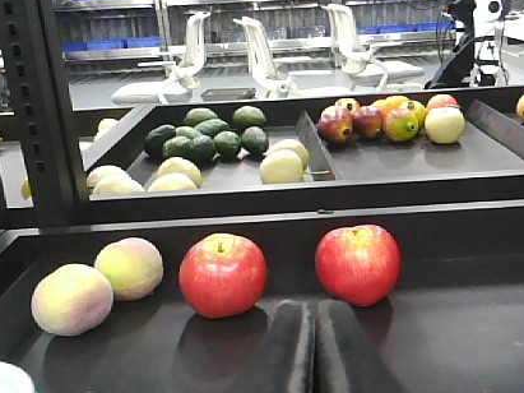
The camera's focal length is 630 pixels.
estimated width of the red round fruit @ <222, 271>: 3.8 in
